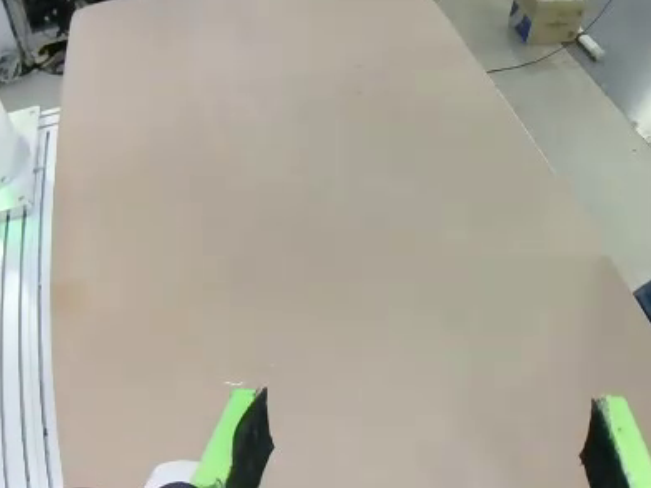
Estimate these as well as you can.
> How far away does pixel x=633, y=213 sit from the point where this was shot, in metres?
1.821 m
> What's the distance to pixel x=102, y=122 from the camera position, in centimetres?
76.2 cm
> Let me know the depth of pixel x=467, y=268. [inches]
24.1 in
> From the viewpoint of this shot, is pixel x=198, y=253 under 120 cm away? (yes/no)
Yes
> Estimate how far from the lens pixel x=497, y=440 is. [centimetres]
50.1 cm
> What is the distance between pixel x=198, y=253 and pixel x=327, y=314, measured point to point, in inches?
6.3 in
